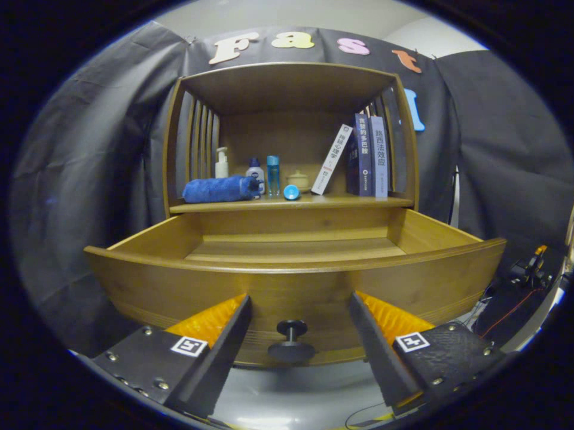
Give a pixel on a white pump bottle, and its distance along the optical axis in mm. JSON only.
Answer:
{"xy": [221, 163], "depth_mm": 592}

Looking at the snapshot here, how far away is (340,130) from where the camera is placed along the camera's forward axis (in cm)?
50.8

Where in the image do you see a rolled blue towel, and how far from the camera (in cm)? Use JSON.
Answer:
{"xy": [219, 189], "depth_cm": 41.2}

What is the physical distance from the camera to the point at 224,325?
0.094 m

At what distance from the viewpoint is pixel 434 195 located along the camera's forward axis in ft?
2.533

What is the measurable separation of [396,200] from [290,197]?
235mm

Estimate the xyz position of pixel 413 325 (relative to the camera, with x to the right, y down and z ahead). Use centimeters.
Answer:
(7.0, 7.1, 7.5)

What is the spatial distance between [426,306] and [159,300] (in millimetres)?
273

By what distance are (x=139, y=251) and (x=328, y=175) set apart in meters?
0.499

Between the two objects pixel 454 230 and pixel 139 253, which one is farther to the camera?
pixel 139 253

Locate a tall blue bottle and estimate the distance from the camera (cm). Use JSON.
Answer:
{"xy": [273, 175], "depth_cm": 62.2}

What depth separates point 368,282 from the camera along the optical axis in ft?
0.440

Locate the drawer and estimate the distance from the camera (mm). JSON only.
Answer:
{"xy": [296, 280], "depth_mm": 135}

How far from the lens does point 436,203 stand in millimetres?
783

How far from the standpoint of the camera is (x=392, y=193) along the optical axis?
1.506ft

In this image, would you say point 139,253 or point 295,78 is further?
point 295,78

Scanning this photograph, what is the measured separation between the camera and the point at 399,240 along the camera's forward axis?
0.397 metres

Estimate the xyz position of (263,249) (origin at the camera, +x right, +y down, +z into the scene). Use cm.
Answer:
(-5.5, 9.1, 43.9)

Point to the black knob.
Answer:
[290, 339]

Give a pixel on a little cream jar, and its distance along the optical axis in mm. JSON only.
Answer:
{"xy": [297, 180], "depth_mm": 607}

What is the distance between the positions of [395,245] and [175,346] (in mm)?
475

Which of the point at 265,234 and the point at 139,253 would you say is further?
the point at 265,234

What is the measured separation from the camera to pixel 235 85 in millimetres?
419
